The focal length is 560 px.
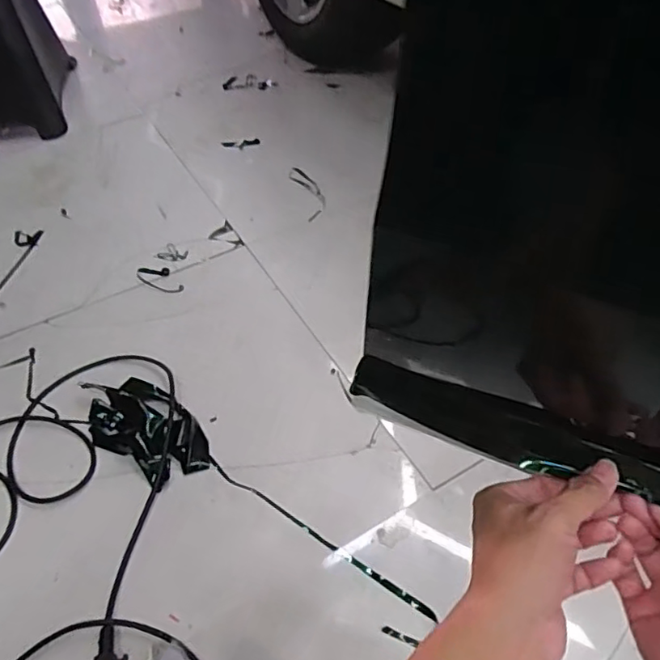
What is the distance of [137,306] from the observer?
1.005 metres

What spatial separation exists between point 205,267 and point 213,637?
0.647 m

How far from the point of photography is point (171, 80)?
5.270 feet

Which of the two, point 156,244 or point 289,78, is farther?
point 289,78

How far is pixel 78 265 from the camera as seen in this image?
3.470 feet

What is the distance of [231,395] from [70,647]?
38.5 cm

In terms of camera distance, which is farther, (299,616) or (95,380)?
(95,380)

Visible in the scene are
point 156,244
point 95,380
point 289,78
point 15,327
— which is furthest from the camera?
point 289,78

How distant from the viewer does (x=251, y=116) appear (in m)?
1.464

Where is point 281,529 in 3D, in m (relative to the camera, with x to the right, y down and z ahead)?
(-0.064, 0.264, 0.744)

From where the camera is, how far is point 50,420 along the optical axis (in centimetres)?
85.5

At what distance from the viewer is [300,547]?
72.9cm

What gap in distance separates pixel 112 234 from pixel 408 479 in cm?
75.6

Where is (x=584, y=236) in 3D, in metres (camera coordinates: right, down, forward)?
(0.260, -0.095, 0.572)

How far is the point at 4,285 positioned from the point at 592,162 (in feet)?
3.338

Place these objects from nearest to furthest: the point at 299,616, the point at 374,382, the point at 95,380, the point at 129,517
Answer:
the point at 374,382, the point at 299,616, the point at 129,517, the point at 95,380

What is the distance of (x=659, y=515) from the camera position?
332mm

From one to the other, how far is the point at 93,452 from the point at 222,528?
0.756 ft

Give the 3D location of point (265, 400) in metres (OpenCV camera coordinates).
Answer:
(-0.101, 0.111, 0.877)

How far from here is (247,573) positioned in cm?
71.2

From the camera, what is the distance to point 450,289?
0.600 meters

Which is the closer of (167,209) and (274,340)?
(274,340)

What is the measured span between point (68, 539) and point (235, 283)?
0.502 m
